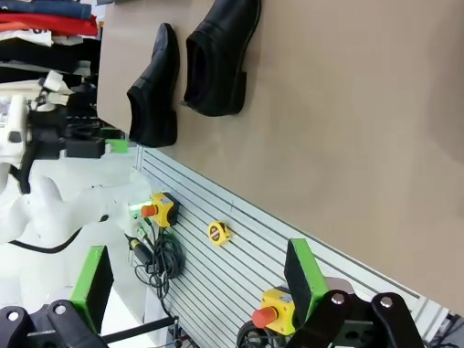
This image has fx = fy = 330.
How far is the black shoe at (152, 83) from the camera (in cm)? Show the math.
Actual size ≈ 23.0 cm
Opposite edges: (150, 146), (154, 43)
Size in pixels = √((154 − 150)² + (146 − 43)²) = 103 px
Distance from the camera = focal length × actual size / size in pixels = 330 × 23.0 / 103 = 73.7 cm
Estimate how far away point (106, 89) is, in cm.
104.8
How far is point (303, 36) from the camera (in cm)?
43.5
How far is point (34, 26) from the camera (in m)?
1.638
